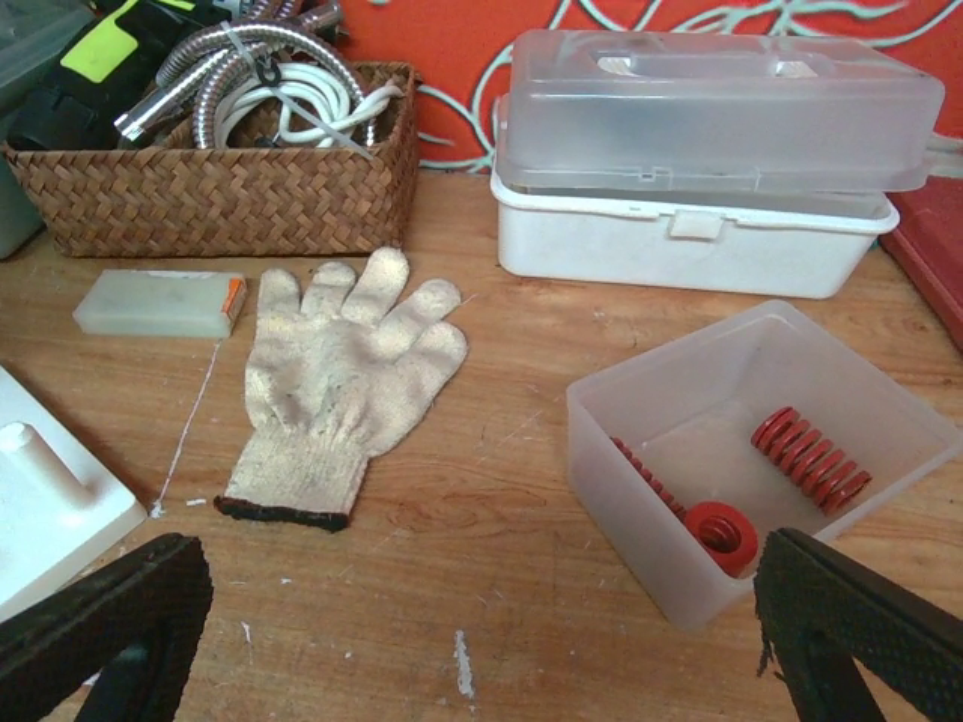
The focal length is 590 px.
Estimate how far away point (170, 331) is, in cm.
37.7
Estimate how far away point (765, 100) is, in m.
0.336
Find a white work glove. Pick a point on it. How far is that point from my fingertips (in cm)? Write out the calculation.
Where the fingertips would meet: at (482, 559), depth ~ 9.6 cm
White work glove: at (346, 372), depth ~ 33.2 cm
Ahead = object depth - fingertip depth = 33.2 - 9.6 = 23.6 cm
Right of the fingertips ~ -7.4 cm
Down from the fingertips ~ -2.5 cm
Straight-line distance = sqrt(ahead**2 + right**2 + down**2) = sqrt(23.6**2 + (-7.4)**2 + (-2.5)**2) = 24.9 cm
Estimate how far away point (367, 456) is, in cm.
31.3
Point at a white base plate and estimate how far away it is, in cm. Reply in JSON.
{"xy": [48, 540], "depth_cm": 26.6}
